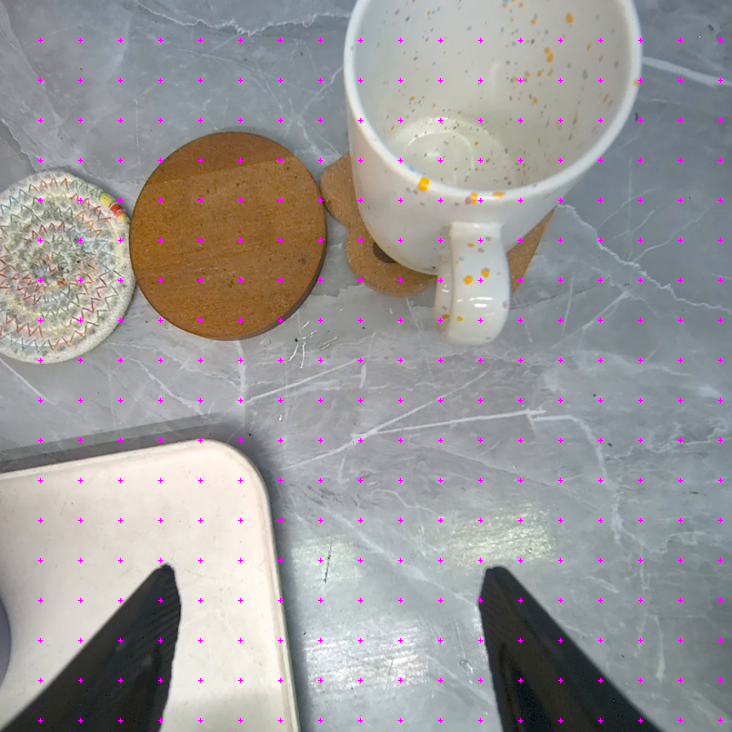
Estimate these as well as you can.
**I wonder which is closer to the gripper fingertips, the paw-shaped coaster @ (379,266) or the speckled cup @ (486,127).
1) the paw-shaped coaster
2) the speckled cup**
1

